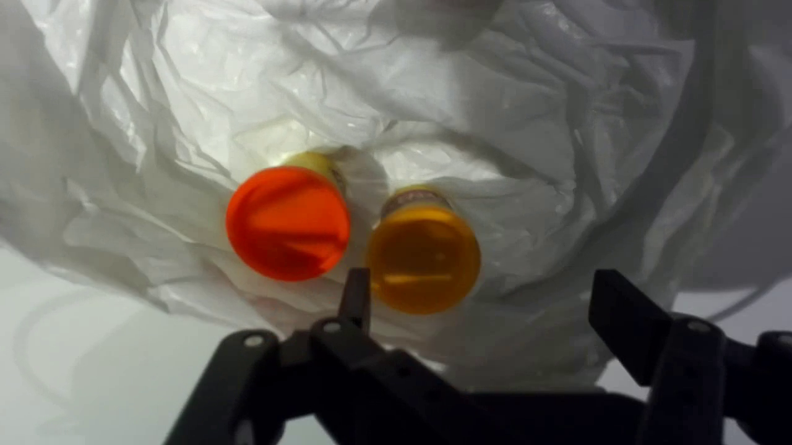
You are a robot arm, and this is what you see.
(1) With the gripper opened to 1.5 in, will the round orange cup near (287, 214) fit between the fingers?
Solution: No
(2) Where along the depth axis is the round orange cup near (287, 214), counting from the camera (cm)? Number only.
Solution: 18.2
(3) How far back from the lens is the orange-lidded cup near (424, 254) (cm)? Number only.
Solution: 18.7
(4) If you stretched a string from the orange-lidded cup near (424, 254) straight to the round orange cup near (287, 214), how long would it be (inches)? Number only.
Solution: 2.3
